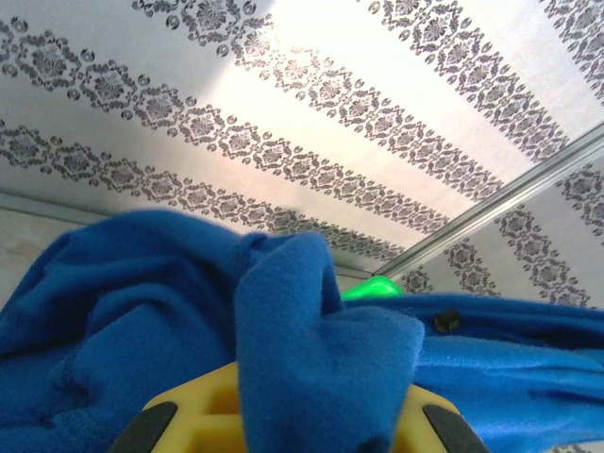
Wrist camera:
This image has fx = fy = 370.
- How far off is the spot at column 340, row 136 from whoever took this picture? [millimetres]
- It's about 573 millimetres away.
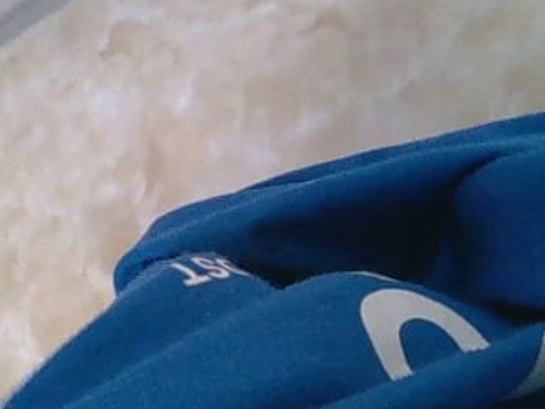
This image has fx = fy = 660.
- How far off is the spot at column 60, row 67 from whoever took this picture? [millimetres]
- It's about 466 millimetres away.
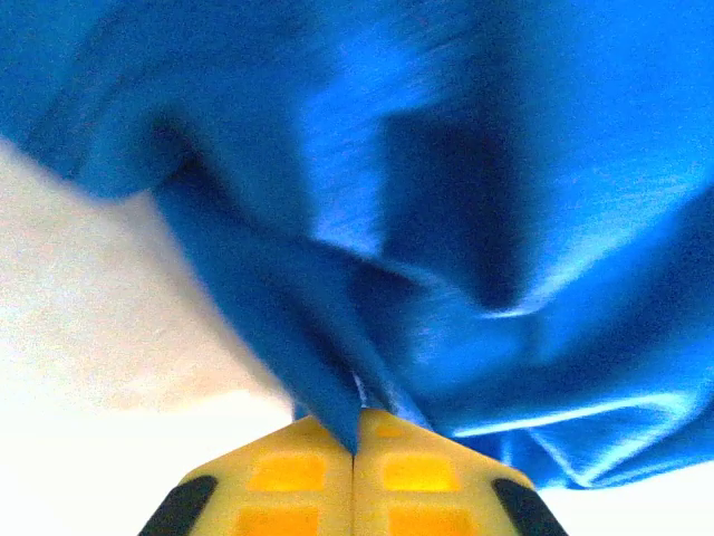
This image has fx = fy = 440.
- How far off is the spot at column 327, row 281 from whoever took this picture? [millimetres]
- It's about 85 millimetres away.
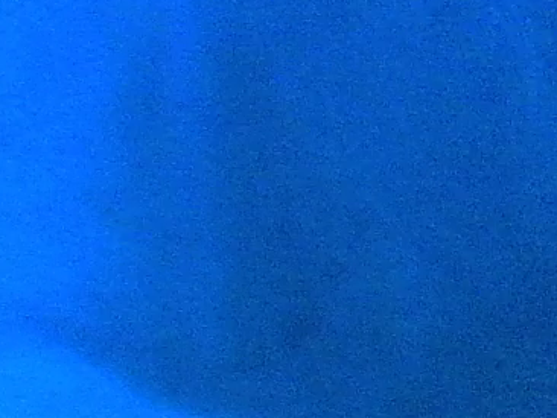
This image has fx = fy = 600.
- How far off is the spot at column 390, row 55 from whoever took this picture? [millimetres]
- It's about 73 millimetres away.
